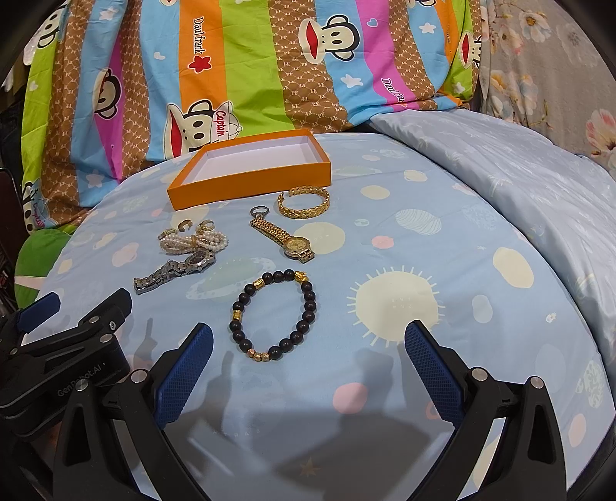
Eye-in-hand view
Depth of point 464,296 from the viewer? Tell me briefly. Answer: About 152mm from the camera.
Looking at this photo, what's the depth of point 202,264? Tell me briefly. Answer: Somewhere near 188mm.
Tell me if point 222,406 is beyond 50mm from the camera. Write 1 for yes and 0 for no. Answer: 1
Tell me which of point 382,203 and point 335,58 sits nearer to the lens. Answer in a sentence. Answer: Point 382,203 is in front.
